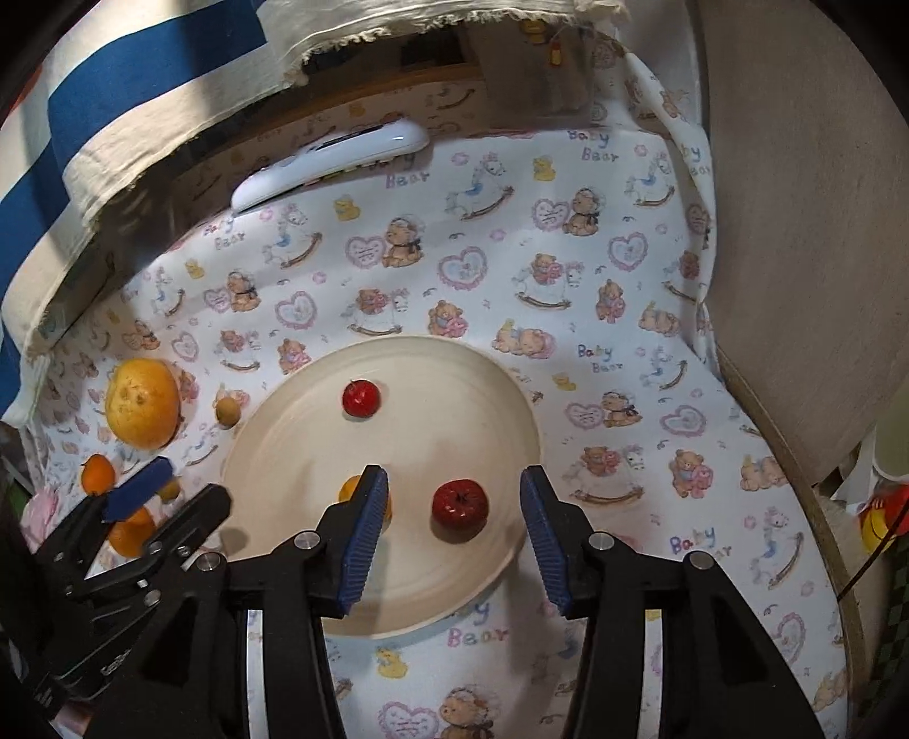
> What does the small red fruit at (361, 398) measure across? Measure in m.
Maybe 0.026 meters.
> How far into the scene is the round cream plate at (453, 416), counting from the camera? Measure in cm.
Depth: 20.9 centimeters.
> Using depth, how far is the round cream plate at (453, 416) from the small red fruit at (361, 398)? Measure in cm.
About 6.0 centimeters.
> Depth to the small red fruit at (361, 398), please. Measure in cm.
21.9 centimeters, roughly.
